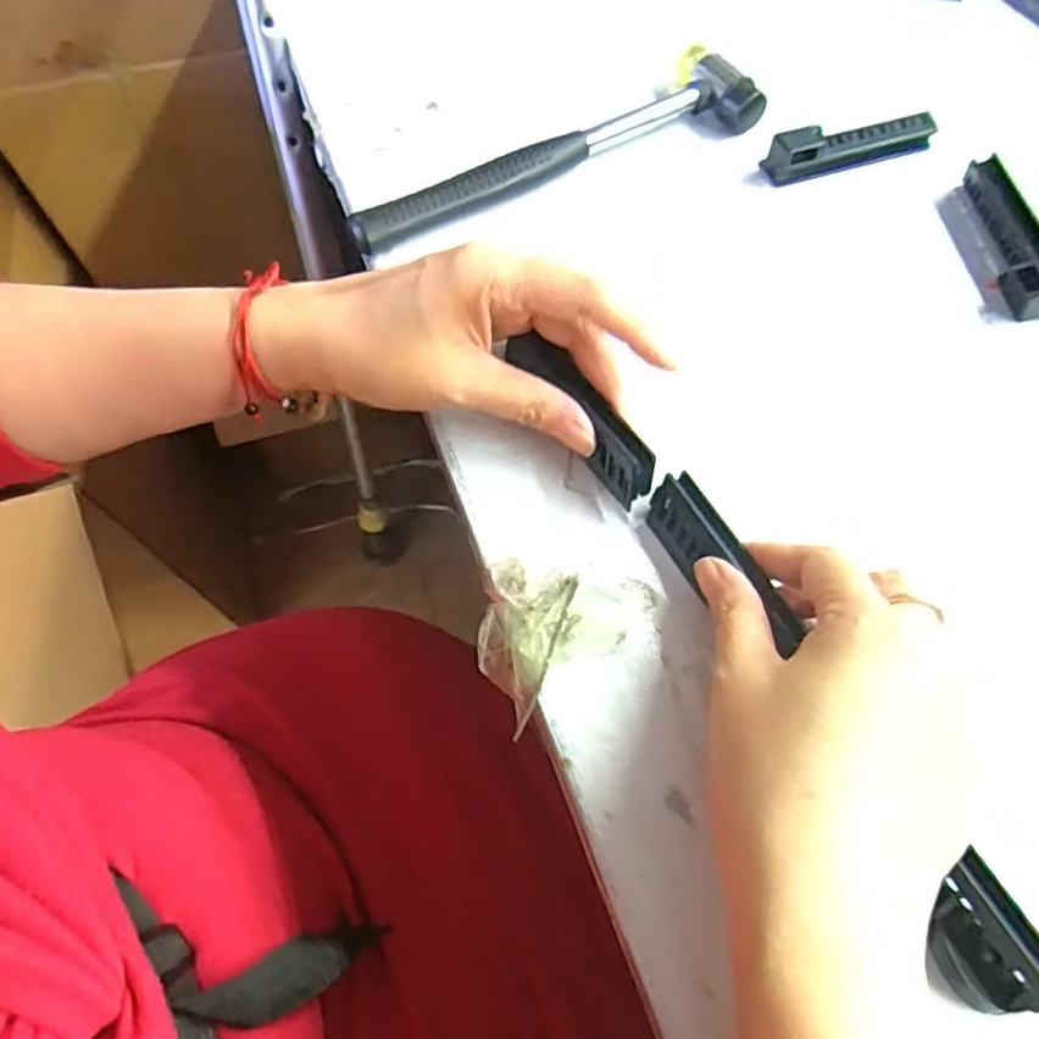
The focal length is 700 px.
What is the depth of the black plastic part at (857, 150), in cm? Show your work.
Opposite edges: (758, 165), (934, 121)
Real size across the view ~ 9.8 cm
Apparent size = sqrt((934 - 758)**2 + (165 - 121)**2) = 181 px
Depth = focal length * real size / apparent size = 700 * 9.8 / 181 = 37.9 cm
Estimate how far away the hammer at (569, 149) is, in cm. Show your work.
Opposite edges: (349, 218), (756, 84)
Real size across the view ~ 23.1 cm
Apparent size = sqrt((756 - 349)**2 + (218 - 84)**2) = 428 px
Depth = focal length * real size / apparent size = 700 * 23.1 / 428 = 37.8 cm
